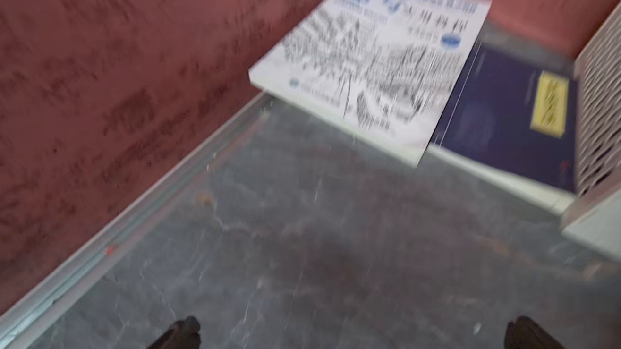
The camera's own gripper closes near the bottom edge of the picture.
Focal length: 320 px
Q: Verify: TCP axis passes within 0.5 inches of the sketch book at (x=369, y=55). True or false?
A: False
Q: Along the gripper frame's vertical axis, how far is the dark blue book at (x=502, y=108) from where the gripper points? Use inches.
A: It's 1 inch down.
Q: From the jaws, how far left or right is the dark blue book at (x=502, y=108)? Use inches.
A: 6 inches to the right, approximately.
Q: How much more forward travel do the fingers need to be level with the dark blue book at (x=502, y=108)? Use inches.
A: Approximately 10 inches.
